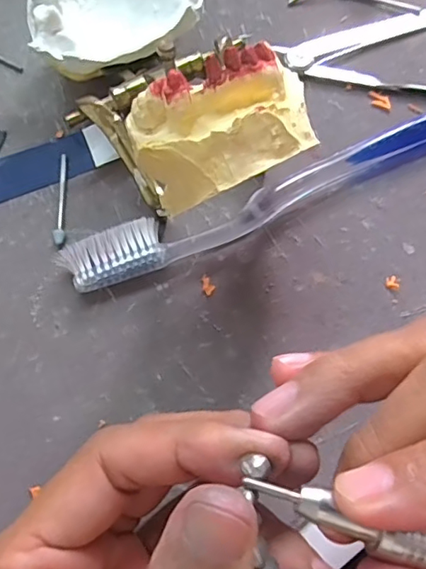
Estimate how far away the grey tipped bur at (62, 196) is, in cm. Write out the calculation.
Endpoints: (61, 154), (59, 249)
Physical span ~ 3.9 cm
Span in pixels = sqrt((61 - 59)**2 + (249 - 154)**2) = 95 px
Focal length ~ 550 px
Distance from the camera = focal length * physical span / span in pixels = 550 * 3.9 / 95 = 22.6 cm
